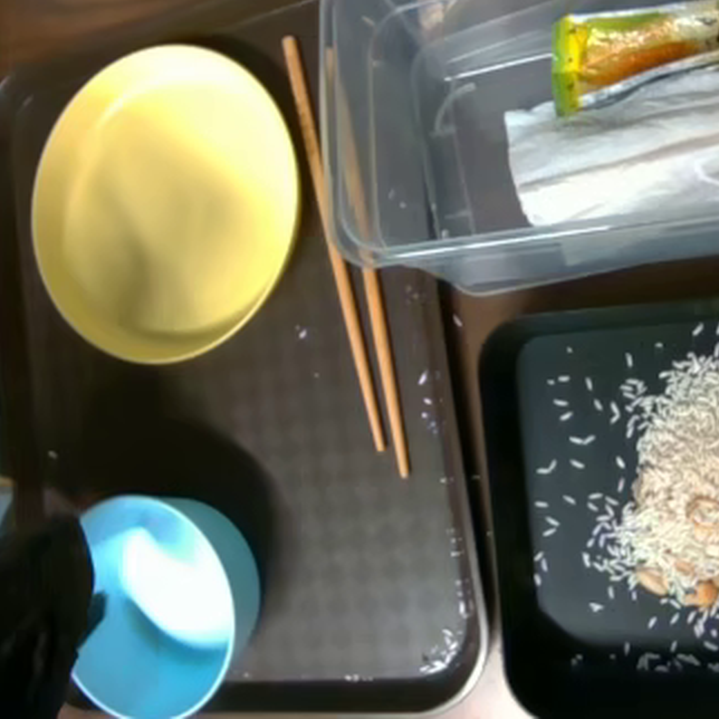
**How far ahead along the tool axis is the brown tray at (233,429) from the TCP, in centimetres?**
28.1 centimetres or so.

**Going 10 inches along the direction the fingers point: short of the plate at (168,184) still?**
yes

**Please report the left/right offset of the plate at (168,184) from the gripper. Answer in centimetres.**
Best guess: 16.6 centimetres to the left.

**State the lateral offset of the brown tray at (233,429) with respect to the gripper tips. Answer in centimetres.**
Best guess: 12.0 centimetres to the left.

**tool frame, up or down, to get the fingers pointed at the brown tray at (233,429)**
Go down.

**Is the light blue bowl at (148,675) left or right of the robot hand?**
My answer: left.

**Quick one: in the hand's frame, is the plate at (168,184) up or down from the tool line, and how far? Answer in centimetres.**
The gripper should go 3.9 centimetres down.

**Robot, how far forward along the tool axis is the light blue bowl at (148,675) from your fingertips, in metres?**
Estimated 0.213 metres.

